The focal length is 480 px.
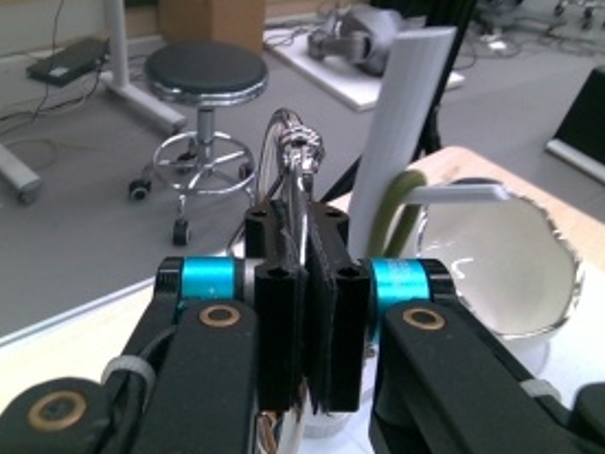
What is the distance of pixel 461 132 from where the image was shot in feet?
6.854

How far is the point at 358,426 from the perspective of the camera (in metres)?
0.335

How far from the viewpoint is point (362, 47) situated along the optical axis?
6.870ft

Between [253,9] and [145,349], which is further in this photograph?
[253,9]

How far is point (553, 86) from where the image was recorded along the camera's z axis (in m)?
2.618

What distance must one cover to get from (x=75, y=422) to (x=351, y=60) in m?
2.253

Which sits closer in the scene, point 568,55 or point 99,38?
point 99,38

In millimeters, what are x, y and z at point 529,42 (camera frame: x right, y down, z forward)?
(1388, -1141, 3093)

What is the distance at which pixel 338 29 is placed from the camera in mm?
2372

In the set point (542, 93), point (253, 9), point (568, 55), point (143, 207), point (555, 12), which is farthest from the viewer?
point (555, 12)

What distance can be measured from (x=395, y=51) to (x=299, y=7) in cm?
299.7

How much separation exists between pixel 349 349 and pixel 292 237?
2.7 centimetres

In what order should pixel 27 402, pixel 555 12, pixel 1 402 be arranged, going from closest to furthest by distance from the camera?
1. pixel 27 402
2. pixel 1 402
3. pixel 555 12

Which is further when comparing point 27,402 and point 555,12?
point 555,12

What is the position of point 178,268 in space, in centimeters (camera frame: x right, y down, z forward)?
(-2.3, 0.8, 8.7)

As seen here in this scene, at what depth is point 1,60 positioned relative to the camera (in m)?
1.963

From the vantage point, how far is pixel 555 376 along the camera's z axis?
1.306ft

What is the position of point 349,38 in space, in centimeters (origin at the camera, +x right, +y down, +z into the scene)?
(20.1, -83.3, 212.3)

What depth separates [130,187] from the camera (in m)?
1.421

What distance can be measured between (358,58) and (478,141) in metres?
0.625

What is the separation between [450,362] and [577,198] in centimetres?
202.8

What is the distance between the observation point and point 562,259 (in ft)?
1.227

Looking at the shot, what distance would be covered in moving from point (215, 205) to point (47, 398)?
1448 millimetres
